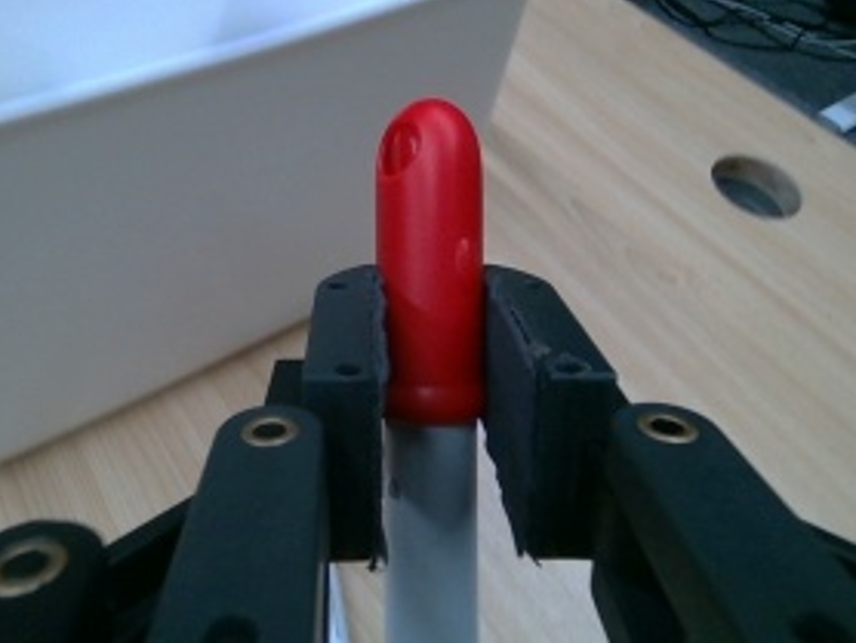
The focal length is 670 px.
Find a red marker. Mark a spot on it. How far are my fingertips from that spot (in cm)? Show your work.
Where the fingertips would meet: pixel (427, 313), depth ≈ 11.2 cm
Red marker: pixel (426, 167), depth ≈ 9.4 cm
Ahead = object depth - fingertip depth = 9.4 - 11.2 = -1.8 cm
Right of the fingertips ≈ -0.2 cm
Down from the fingertips ≈ -2.2 cm
Distance = sqrt(ahead^2 + right^2 + down^2) = sqrt((-1.8)^2 + (-0.2)^2 + (-2.2)^2) = 2.8 cm
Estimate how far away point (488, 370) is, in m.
0.095
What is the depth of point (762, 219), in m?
0.351
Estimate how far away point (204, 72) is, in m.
0.151
